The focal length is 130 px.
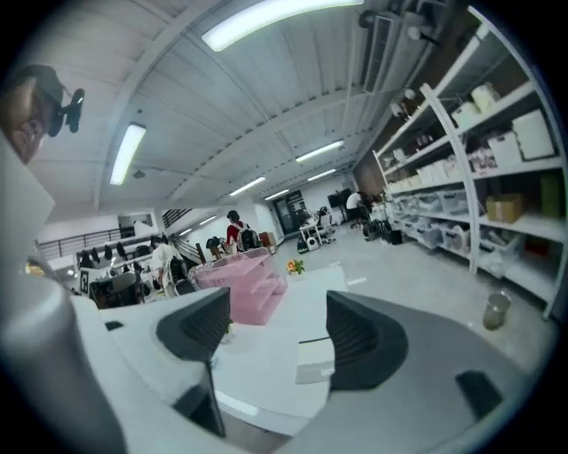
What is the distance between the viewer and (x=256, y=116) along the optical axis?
1.836 metres

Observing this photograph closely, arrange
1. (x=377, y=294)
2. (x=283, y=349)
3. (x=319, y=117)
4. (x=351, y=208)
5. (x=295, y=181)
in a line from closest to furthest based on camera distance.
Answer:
(x=283, y=349) < (x=377, y=294) < (x=319, y=117) < (x=351, y=208) < (x=295, y=181)

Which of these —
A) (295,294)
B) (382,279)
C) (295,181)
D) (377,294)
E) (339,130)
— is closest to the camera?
(295,294)

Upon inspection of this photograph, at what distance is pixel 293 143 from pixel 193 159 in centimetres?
235.3

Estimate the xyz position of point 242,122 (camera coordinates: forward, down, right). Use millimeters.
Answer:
(1883, -1753, -555)

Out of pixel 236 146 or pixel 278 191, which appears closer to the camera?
pixel 236 146

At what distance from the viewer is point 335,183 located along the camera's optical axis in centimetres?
543.2

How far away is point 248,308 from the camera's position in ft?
1.609

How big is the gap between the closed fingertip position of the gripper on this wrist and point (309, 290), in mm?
646

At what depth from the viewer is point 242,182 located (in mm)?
4453

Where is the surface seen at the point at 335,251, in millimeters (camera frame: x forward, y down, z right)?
(3367, 628, 1557)

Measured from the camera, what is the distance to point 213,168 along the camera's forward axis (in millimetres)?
2648

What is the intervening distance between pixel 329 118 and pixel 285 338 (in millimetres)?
3523

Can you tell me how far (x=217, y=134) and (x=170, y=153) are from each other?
91.0 cm

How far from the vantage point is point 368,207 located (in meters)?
3.897

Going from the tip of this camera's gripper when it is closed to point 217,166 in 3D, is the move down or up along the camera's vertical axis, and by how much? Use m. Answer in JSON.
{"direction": "up", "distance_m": 1.390}

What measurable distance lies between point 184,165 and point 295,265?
295.5 cm

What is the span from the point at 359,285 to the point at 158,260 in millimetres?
2999

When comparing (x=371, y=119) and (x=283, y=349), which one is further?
(x=371, y=119)

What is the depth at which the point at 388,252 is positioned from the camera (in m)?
2.081

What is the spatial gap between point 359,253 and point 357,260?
358 millimetres

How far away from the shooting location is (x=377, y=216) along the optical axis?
10.832 ft

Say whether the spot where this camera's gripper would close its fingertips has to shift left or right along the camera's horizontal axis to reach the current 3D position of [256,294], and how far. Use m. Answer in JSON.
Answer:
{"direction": "left", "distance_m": 0.072}

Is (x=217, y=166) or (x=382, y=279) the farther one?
(x=217, y=166)

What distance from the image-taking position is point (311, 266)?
2991 millimetres

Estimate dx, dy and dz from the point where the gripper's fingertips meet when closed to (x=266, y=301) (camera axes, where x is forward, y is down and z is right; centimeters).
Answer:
(44.2, 26.9, -3.4)

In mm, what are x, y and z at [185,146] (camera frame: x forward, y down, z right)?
(1869, -1404, -1557)
